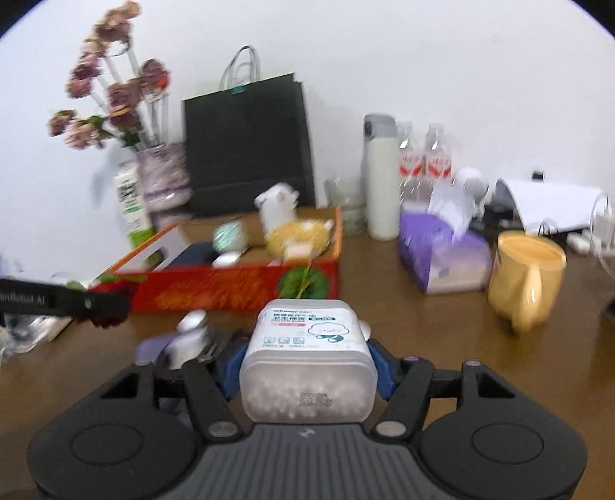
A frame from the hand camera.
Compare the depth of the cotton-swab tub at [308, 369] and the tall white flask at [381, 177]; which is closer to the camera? the cotton-swab tub
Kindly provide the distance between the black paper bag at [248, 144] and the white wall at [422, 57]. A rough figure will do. roughly 420 millimetres
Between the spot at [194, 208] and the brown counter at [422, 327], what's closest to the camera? the brown counter at [422, 327]
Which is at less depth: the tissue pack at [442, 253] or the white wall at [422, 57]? the tissue pack
